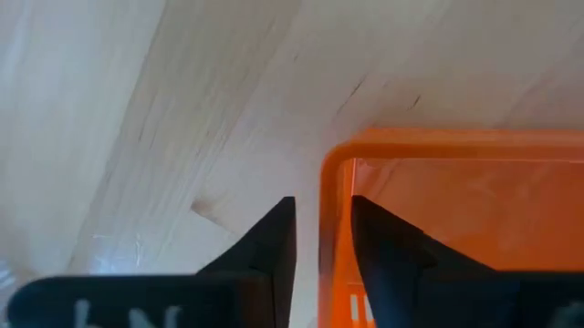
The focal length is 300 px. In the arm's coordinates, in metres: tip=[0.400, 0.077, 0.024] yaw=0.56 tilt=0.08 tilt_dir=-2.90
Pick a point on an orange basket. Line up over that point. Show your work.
Orange basket: at (484, 186)
Spot straight below the gripper: (320, 213)
Error right in the picture: about 0.075 m
Error up in the picture: about 0.000 m
Picture right, in the arm's axes = (cos(yaw), sin(yaw)) = (cos(0.56), sin(0.56)) = (0.847, 0.531)
Picture up, in the arm's axes = (-sin(yaw), cos(yaw)) = (-0.531, 0.847)
Move = error right * picture right + error up * picture up = 0.075 * (0.847, 0.531) + 0.000 * (-0.531, 0.847) = (0.064, 0.040) m
New position = tip + move = (0.400, 0.077) + (0.064, 0.040) = (0.464, 0.117) m
Distance to move = sqrt(0.064^2 + 0.040^2) = 0.075 m
Lined up before moving (within 0.02 m)? 0.075 >= 0.02, so no
